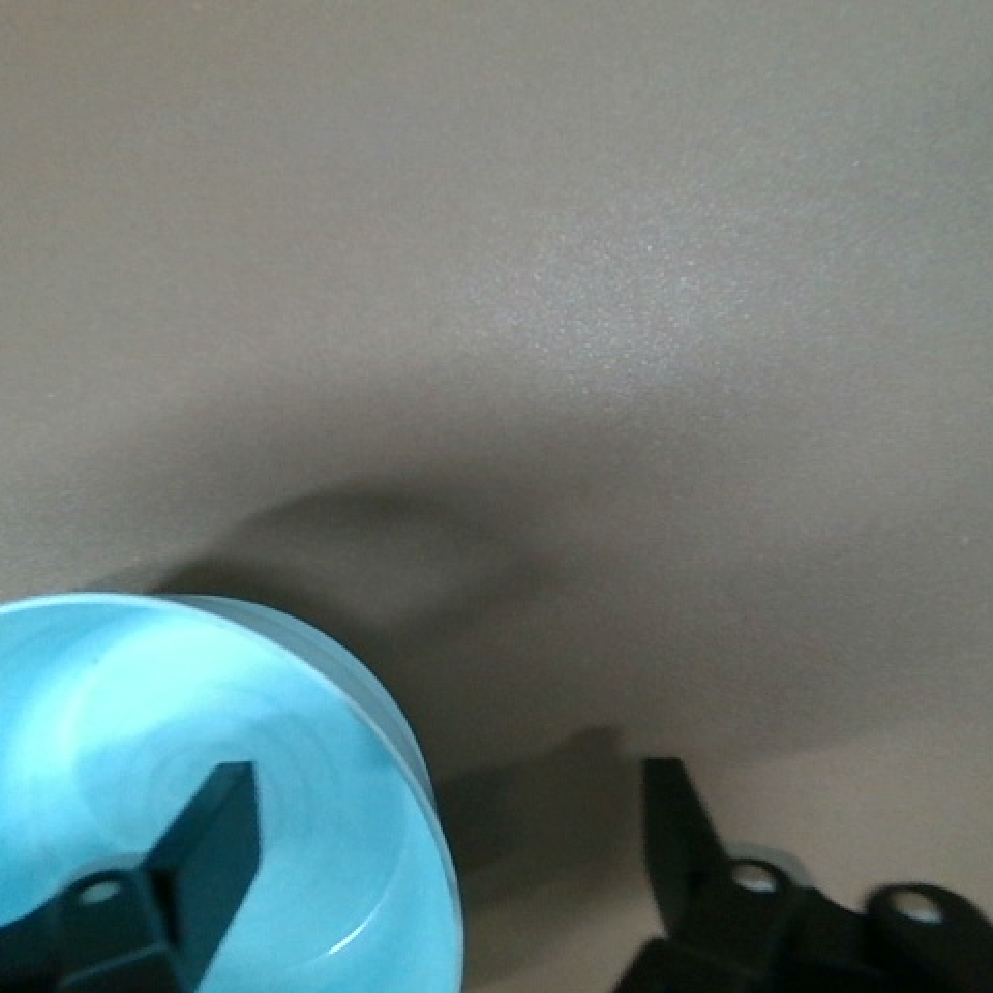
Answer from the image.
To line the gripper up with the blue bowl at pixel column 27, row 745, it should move 9 cm left and 0 cm up.
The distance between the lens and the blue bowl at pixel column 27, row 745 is 18 cm.
